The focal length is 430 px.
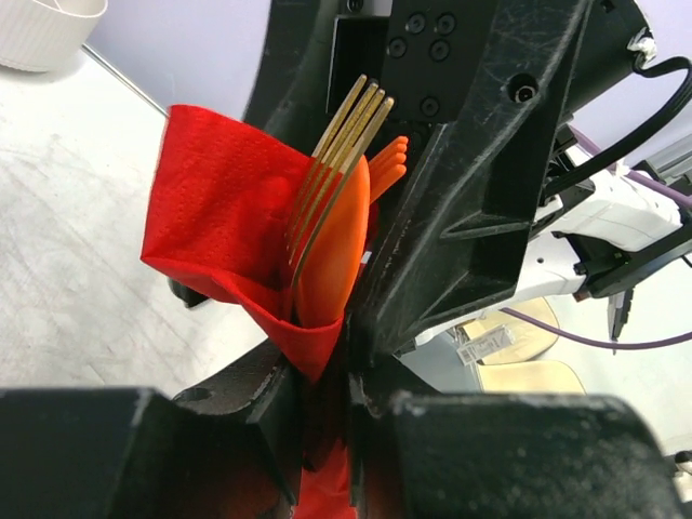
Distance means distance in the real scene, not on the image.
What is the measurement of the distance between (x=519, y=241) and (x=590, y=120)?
63.2 cm

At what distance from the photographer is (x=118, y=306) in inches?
14.86

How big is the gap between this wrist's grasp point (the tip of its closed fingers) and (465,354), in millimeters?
876

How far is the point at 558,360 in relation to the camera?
2.166 metres

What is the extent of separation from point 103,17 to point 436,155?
63.0 cm

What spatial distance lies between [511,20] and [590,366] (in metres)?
2.389

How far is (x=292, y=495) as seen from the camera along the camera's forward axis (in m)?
0.088

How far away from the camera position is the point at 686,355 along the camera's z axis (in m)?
1.924

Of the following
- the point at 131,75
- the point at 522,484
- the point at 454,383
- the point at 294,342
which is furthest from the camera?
the point at 454,383

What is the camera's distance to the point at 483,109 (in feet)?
0.346

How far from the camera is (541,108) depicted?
114mm

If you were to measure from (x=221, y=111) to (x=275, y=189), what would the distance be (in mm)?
588

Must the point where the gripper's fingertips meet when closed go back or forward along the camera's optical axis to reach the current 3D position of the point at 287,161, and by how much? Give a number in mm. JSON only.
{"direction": "back", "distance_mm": 40}

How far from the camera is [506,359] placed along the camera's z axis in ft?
7.275

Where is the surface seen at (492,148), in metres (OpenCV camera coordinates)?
(0.036, -0.028, 0.102)

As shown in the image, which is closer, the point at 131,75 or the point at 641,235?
the point at 641,235

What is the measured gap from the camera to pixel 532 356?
221.9cm

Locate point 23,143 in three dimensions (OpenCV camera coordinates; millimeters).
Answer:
(-292, -110, 383)

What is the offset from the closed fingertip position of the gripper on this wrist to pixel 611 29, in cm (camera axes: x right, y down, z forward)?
(11.5, -11.4, 2.4)

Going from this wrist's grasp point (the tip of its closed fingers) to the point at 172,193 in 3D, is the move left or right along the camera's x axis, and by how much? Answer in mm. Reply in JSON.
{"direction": "left", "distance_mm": 32}

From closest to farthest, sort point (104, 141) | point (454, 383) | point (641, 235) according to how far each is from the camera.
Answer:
point (641, 235)
point (104, 141)
point (454, 383)

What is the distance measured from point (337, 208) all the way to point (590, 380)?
2.405m

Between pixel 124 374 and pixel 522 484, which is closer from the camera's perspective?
pixel 522 484

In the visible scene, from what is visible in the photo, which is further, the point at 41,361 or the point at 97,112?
the point at 97,112

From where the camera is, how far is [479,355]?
940 millimetres

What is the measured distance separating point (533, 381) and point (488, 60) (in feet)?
7.046

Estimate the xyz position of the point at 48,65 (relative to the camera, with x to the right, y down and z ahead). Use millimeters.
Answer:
(-299, -201, 425)
